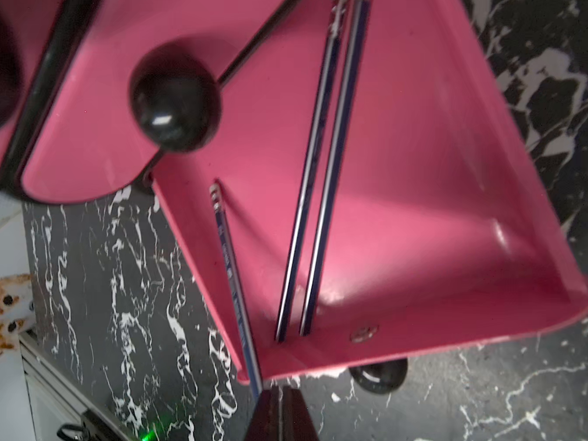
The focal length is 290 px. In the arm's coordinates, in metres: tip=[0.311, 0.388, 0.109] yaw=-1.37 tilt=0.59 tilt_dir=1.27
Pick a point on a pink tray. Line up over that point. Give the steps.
Pink tray: at (450, 266)
Where the gripper would land: (362, 303)
Offset right in the image ≈ 0.041 m
Offset up in the image ≈ 0.027 m
Image right, in the arm's axes = (cos(yaw), sin(yaw)) = (cos(-1.37), sin(-1.37)) = (0.199, -0.980)
Image up, in the arm's axes = (-sin(yaw), cos(yaw)) = (0.980, 0.199)
Move = offset right × image right + offset up × image up = 0.041 × (0.199, -0.980) + 0.027 × (0.980, 0.199) = (0.035, -0.035) m
Goal = tip + move = (0.311, 0.388) + (0.035, -0.035) = (0.346, 0.353) m
Distance to move = √(0.035² + (-0.035)²) = 0.049 m
Lined up to begin with (within 0.02 m)? 0.049 ≥ 0.02, so no
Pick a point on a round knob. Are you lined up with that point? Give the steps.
Round knob: at (175, 97)
Where the gripper would land: (362, 303)
Offset right in the image ≈ -0.035 m
Offset up in the image ≈ 0.090 m
Image right, in the arm's axes = (cos(yaw), sin(yaw)) = (cos(-1.37), sin(-1.37)) = (0.199, -0.980)
Image up, in the arm's axes = (-sin(yaw), cos(yaw)) = (0.980, 0.199)
Move = offset right × image right + offset up × image up = -0.035 × (0.199, -0.980) + 0.090 × (0.980, 0.199) = (0.081, 0.052) m
Goal = tip + move = (0.311, 0.388) + (0.081, 0.052) = (0.392, 0.440) m
Distance to move = √(0.081² + 0.052²) = 0.096 m
Lined up (within 0.02 m)? 0.096 ≥ 0.02, so no
